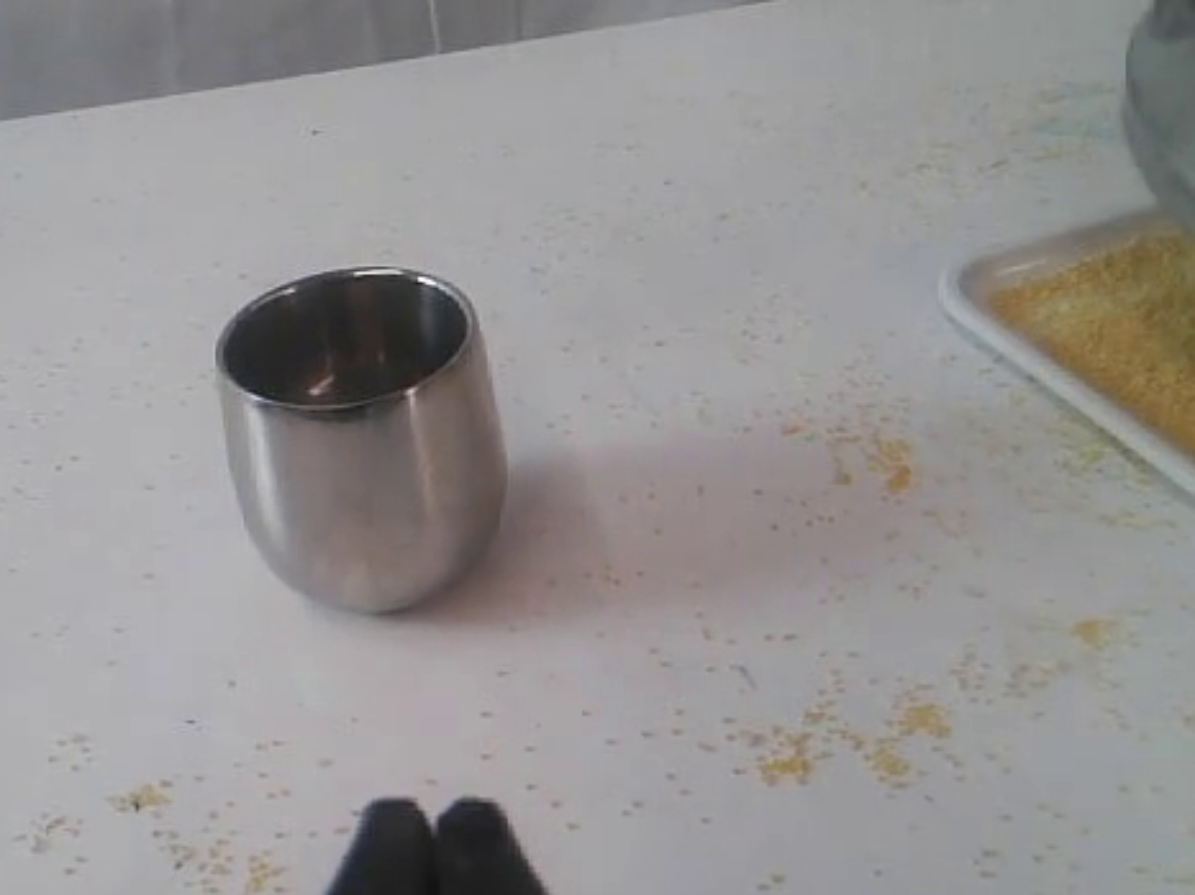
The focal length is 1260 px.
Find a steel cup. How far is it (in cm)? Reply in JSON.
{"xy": [362, 439], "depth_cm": 30.5}
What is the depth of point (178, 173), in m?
0.601
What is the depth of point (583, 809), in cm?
29.5
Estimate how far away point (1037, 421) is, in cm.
38.3
